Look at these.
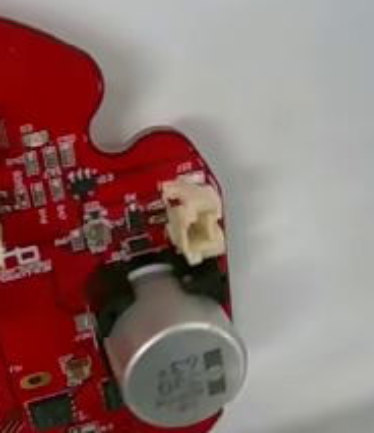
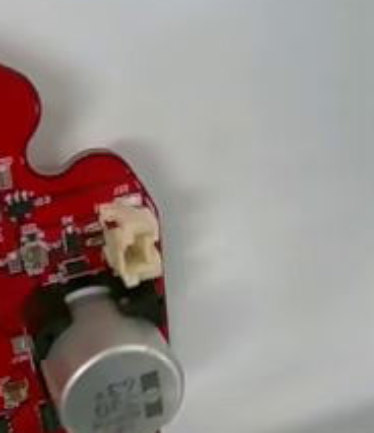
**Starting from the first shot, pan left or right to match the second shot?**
right

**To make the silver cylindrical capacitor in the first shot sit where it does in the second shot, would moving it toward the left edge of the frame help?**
yes

